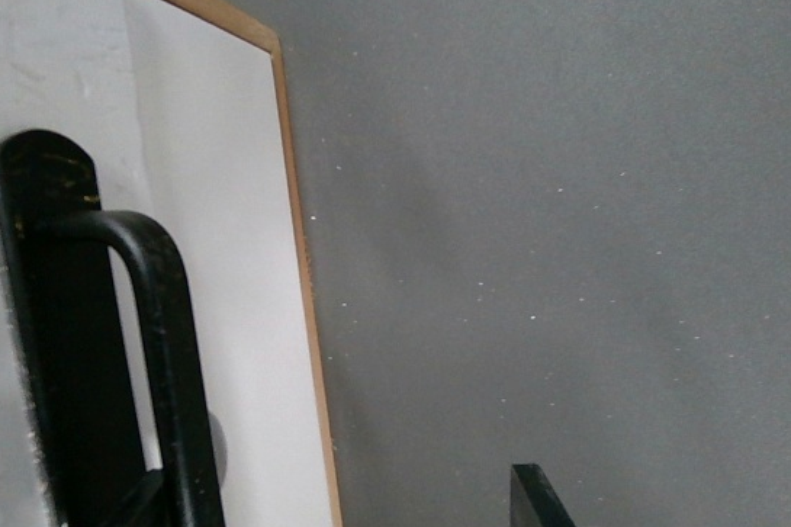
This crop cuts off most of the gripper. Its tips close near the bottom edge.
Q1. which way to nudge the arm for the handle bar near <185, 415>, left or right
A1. Left

